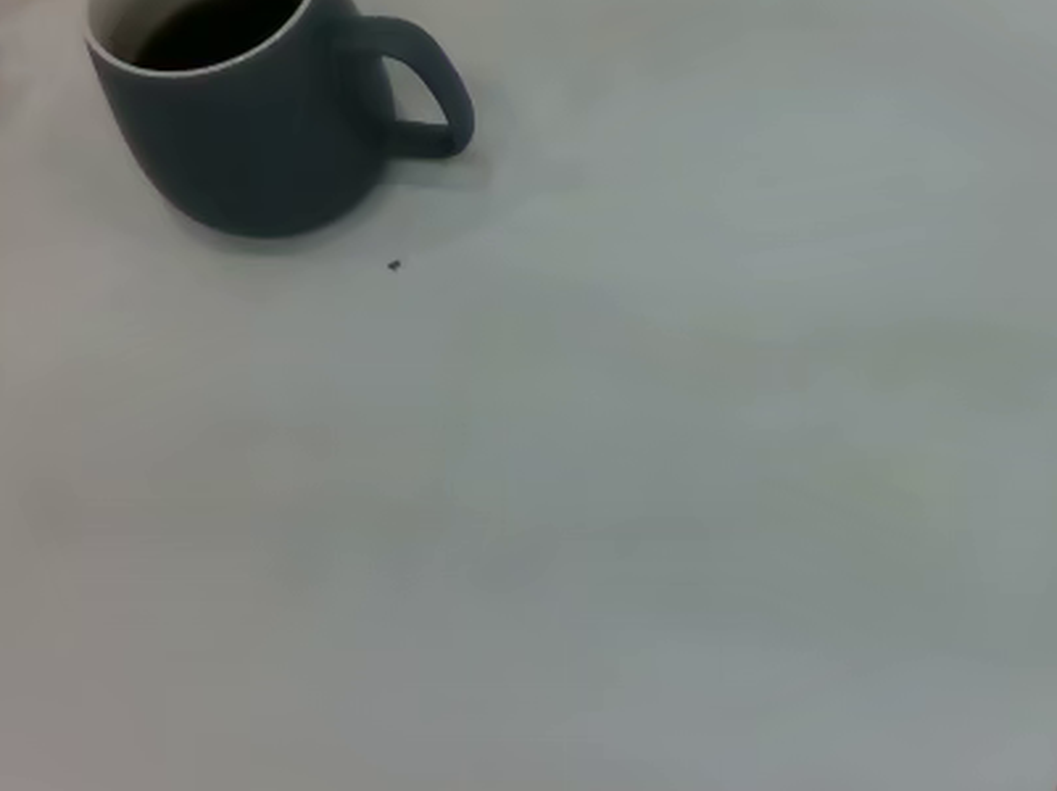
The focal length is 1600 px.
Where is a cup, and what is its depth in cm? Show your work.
Pixel: (243, 135)
Edge pixels: (124, 139), (357, 11)
Size in pixels = √((357 - 124)² + (139 - 11)²) = 266 px
Physical size ≈ 9.5 cm
Depth = focal length · physical size / size in pixels = 1600 · 9.5 / 266 = 57.1 cm
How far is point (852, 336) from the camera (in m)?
0.572
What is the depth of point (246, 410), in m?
0.568
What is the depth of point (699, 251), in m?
0.593
